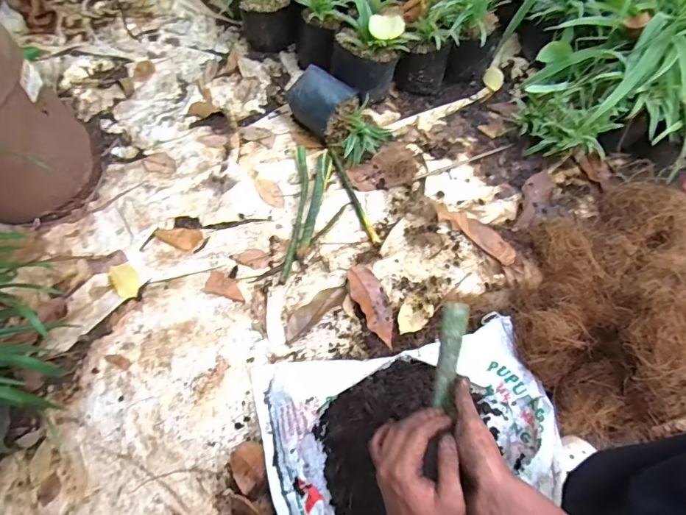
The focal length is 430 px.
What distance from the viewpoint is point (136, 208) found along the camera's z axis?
2.727ft

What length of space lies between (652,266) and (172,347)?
2.707 feet

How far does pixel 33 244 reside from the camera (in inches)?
31.56

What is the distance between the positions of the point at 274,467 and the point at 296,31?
921 millimetres

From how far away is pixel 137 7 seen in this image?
108.5cm

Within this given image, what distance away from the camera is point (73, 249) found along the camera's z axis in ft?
2.62

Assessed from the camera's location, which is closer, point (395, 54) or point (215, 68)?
point (395, 54)

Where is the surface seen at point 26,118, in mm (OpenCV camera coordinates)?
(-505, -222, 683)

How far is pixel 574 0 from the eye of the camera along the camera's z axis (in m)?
0.89

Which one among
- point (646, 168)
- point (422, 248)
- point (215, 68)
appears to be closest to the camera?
point (422, 248)

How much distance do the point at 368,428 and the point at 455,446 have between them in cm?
24.9

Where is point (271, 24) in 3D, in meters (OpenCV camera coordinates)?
(-0.162, -0.530, 0.974)

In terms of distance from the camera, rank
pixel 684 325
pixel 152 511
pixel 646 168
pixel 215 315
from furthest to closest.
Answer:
pixel 646 168, pixel 215 315, pixel 152 511, pixel 684 325

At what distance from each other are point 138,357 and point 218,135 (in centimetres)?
47.9

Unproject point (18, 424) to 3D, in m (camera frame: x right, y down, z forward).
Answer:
(-0.502, 0.259, 0.661)

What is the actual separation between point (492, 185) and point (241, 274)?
546mm

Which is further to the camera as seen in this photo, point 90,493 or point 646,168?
point 646,168

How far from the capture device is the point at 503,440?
2.210 ft

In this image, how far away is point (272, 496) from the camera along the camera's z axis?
2.015 feet

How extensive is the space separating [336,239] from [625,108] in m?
0.60

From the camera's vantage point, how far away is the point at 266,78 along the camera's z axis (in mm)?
1013

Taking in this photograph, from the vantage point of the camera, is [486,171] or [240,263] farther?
[486,171]

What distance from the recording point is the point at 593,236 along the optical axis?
79.5cm
